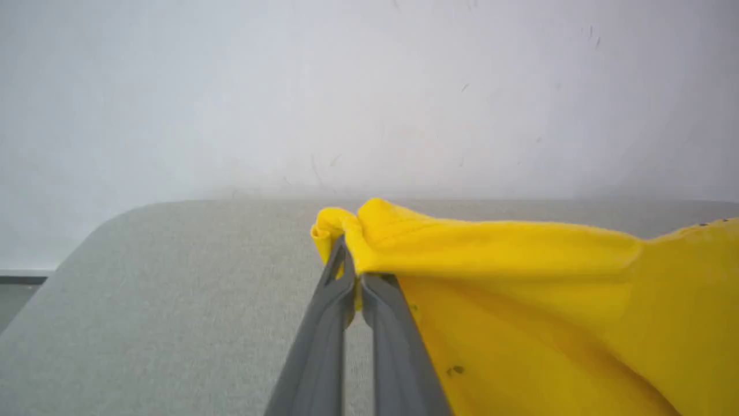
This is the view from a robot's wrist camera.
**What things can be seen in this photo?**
A yellow cloth, dark gripper fingers, a grey surface and a pale wall with some marks on it.

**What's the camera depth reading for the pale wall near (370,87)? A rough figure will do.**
about 0.43 m

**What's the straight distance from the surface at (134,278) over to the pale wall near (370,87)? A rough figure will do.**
about 0.38 m

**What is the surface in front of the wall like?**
Flat and grey, with a rounded corner

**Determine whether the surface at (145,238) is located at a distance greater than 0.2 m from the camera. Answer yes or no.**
yes

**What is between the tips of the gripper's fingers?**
Part of a yellow cloth

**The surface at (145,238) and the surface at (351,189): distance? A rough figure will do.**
about 0.33 m

